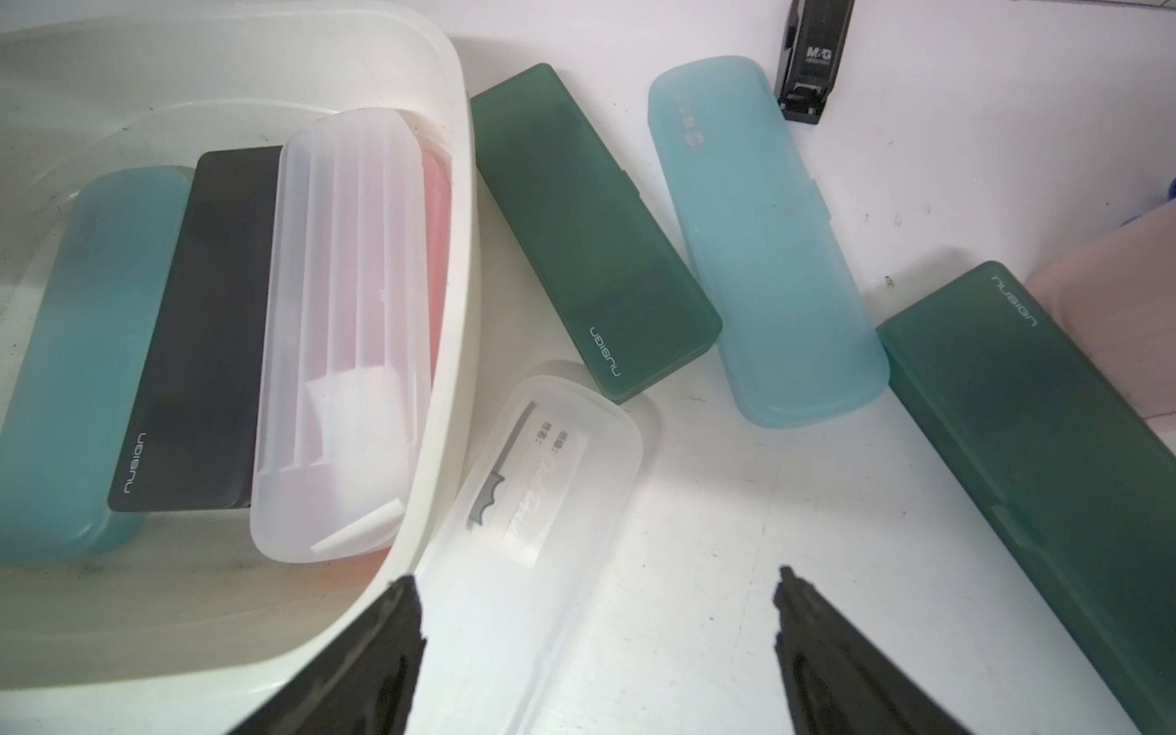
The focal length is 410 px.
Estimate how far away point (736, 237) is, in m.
0.225
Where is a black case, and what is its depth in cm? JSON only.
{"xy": [192, 331], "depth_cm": 21.6}
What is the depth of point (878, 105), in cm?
26.2
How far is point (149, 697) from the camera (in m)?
0.130
